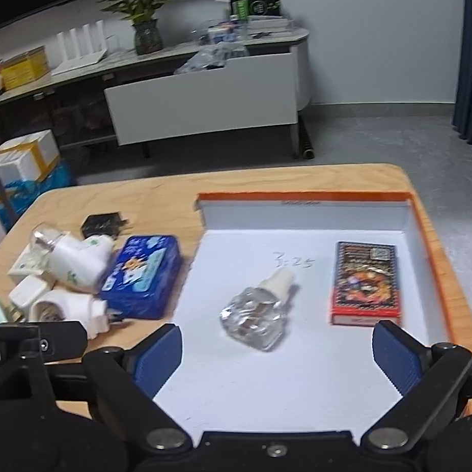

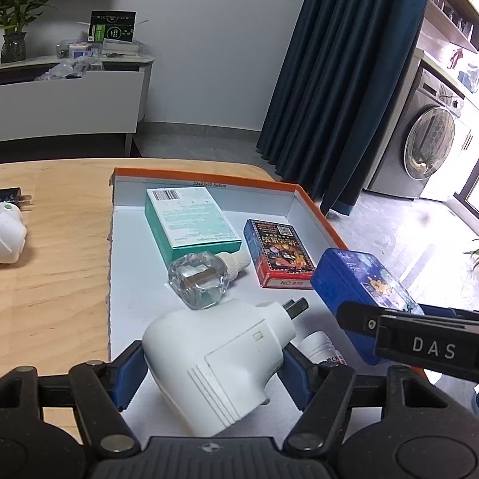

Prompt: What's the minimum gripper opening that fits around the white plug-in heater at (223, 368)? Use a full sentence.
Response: The white plug-in heater at (223, 368) is approximately 6.3 centimeters in width.

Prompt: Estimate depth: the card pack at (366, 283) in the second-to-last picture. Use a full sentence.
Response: Looking through the camera, the card pack at (366, 283) in the second-to-last picture is about 31.0 centimeters away.

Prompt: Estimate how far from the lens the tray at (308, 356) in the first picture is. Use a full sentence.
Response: The picture puts the tray at (308, 356) in the first picture at a depth of 28.2 centimeters.

